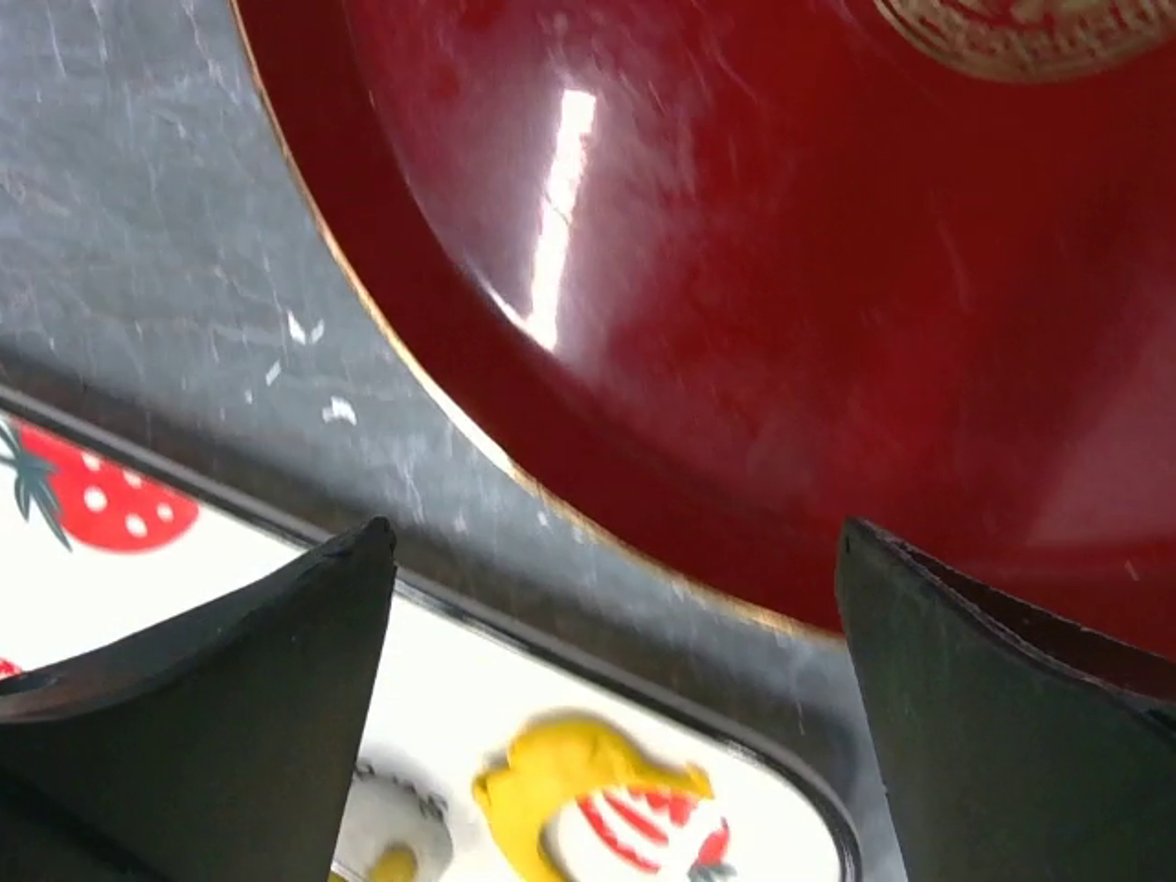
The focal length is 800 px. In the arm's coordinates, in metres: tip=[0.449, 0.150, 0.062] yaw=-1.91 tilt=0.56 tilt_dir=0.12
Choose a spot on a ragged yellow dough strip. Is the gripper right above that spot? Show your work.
Ragged yellow dough strip: at (574, 757)
Spot straight below the gripper: (668, 444)
Error right in the picture ≈ -0.029 m
Error up in the picture ≈ -0.106 m
Picture right, in the arm's axes = (cos(yaw), sin(yaw)) = (cos(-1.91), sin(-1.91)) = (-0.333, -0.943)
Picture up, in the arm's axes = (-sin(yaw), cos(yaw)) = (0.943, -0.333)
Move = error right * picture right + error up * picture up = -0.029 * (-0.333, -0.943) + (-0.106) * (0.943, -0.333) = (-0.090, 0.063) m
Goal = tip + move = (0.449, 0.150) + (-0.090, 0.063) = (0.359, 0.213) m
Length of the move = sqrt((-0.090)^2 + 0.063^2) = 0.110 m
Lined up (within 0.02 m)? 0.110 >= 0.02, so no
